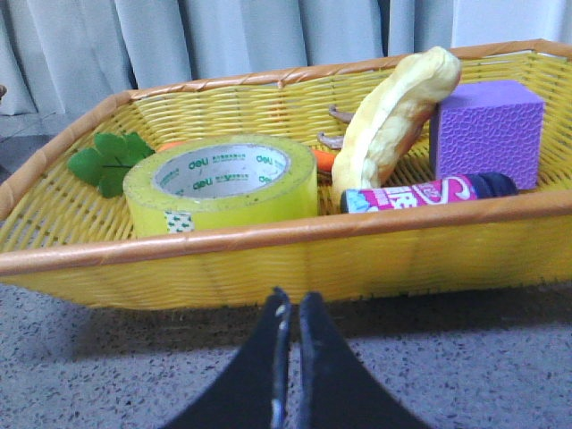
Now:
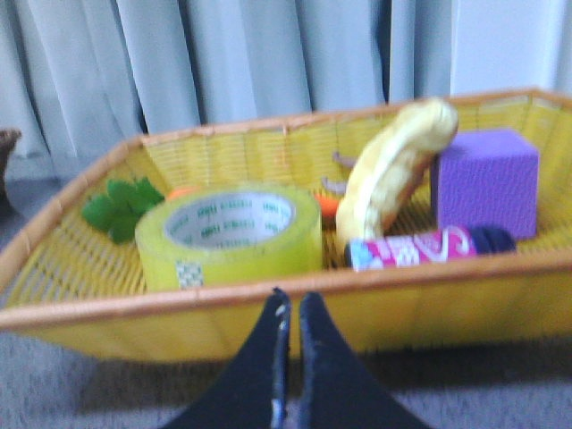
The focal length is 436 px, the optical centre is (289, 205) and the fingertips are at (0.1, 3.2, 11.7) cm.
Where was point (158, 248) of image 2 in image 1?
[147, 198]
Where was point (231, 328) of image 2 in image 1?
[223, 274]
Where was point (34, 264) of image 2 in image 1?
[18, 215]
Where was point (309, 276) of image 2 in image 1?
[303, 223]
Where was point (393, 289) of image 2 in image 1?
[391, 231]
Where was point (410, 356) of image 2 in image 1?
[406, 301]
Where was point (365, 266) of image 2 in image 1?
[361, 211]
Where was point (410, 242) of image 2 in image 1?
[408, 191]
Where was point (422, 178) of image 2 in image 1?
[421, 130]
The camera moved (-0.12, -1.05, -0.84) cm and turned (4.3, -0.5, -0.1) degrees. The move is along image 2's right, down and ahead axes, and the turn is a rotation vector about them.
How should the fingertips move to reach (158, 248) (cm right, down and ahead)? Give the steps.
In image 1: (147, 198)
Lens distortion: small
Corrected for the turn = (147, 198) rotated by (-4.3, 0.5, 0.1) degrees = (151, 230)
Shift in y = 230 - 248 = -18 px
Pixels from centre = 230 - 205 = 25 px
Depth = (focal length * move down - pixels from centre * move ahead) / shift = (436 * (-1.05) - 25 * (-0.84)) / (-18) = (-457.8 - (-21)) / (-18) = -436.8 / (-18) = 24.3 cm
Right of the camera = (x - centre x) * depth / focal length = (158 - 289) * 24.3 / 436 = -7.3 cm
Down from the camera = (y - centre y) * depth / focal length = (248 - 205) * 24.3 / 436 = 2.4 cm
Offset = (right, down, depth) - fingertips = (-7.3, 2.4, 24.3) - (0.1, 3.2, 11.7) = (-7.4, -0.8, 12.6) cm
Between the fingers? no
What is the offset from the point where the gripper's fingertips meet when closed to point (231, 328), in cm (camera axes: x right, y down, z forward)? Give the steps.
In image 1: (223, 274)
Lens distortion: small
Corrected for the turn = (223, 274) rotated by (-4.3, 0.5, 0.1) degrees = (226, 308)
Shift in y = 308 - 328 = -20 px
Pixels from centre = 308 - 205 = 103 px
Depth = (focal length * move down - pixels from centre * move ahead) / shift = (436 * (-1.05) - 103 * (-0.84)) / (-20) = (-457.8 - (-86.52)) / (-20) = -371.28 / (-20) = 18.6 cm
Right of the camera = (x - centre x) * depth / focal length = (231 - 289) * 18.6 / 436 = -2.5 cm
Down from the camera = (y - centre y) * depth / focal length = (328 - 205) * 18.6 / 436 = 5.2 cm
Offset = (right, down, depth) - fingertips = (-2.5, 5.2, 18.6) - (0.1, 3.2, 11.7) = (-2.6, 2.0, 6.9) cm
Between the fingers? no
